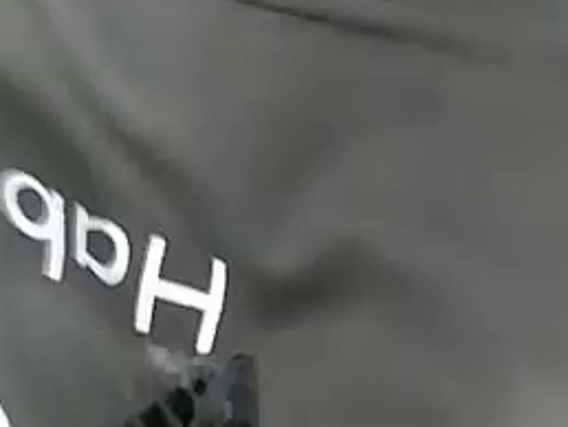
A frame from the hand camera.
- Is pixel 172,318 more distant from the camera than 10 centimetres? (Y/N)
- Y.
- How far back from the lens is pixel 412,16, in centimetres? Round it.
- About 21 centimetres.
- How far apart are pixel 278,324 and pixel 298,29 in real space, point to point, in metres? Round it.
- About 0.06 metres.
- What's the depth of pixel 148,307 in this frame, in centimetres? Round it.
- About 19 centimetres.
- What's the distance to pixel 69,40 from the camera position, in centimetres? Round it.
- About 19 centimetres.
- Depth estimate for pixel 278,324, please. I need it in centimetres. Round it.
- About 20 centimetres.
